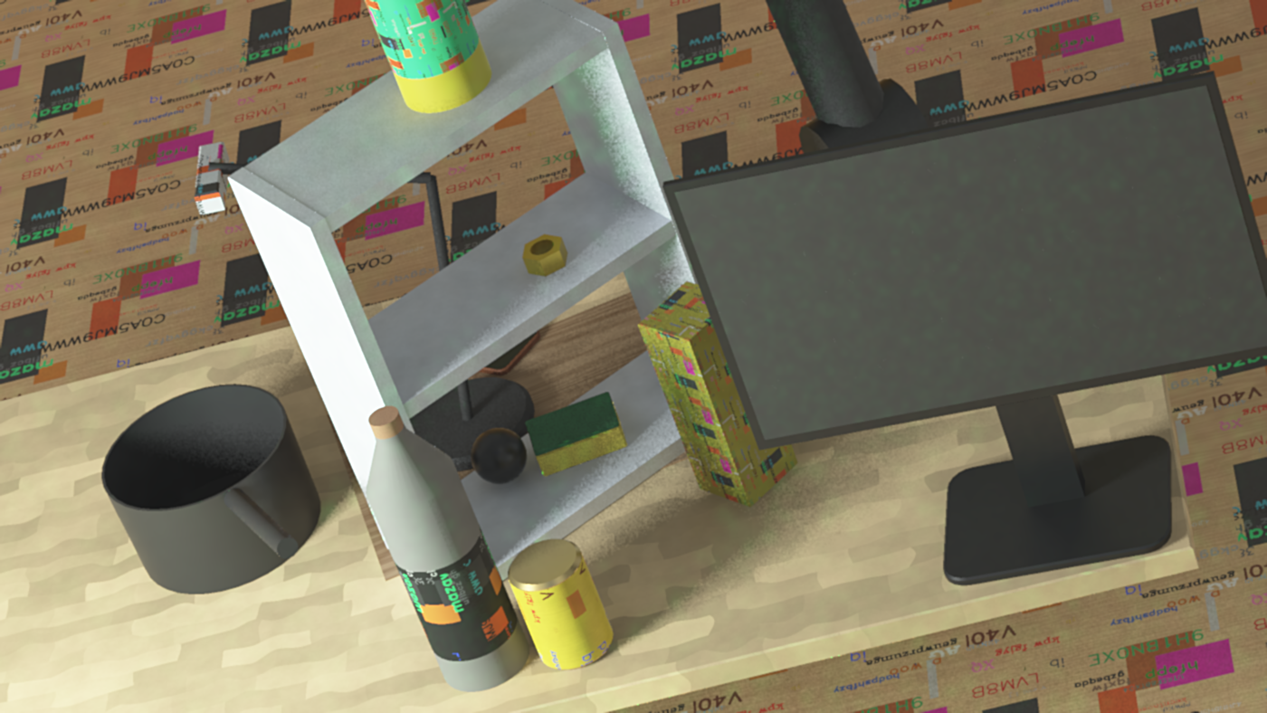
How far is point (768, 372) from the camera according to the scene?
4542 millimetres

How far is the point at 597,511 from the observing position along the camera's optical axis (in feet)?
15.87

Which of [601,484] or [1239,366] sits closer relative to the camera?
[601,484]

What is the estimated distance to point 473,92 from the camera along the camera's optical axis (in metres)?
4.61

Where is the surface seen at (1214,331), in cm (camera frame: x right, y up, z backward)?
(53.5, 2.3, -447.0)

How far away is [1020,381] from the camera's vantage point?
14.842ft

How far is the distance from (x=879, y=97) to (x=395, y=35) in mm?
554

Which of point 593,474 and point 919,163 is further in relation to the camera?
point 593,474

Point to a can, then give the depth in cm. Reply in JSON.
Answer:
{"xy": [560, 603], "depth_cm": 460.5}

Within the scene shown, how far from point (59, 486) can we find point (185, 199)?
1.63m

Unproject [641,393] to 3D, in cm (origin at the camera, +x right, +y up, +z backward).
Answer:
(0.8, -3.7, -494.7)

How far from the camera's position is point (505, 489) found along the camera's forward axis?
16.030 ft

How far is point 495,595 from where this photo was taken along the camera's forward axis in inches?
182.44

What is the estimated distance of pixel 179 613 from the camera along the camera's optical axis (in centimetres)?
492.1

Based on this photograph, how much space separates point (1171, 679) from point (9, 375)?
1891 millimetres

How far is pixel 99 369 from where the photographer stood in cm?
647.8

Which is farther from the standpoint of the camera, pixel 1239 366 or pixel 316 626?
pixel 1239 366

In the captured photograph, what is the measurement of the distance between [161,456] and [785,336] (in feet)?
2.73

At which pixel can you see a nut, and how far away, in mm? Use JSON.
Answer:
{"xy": [545, 255], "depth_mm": 4743}
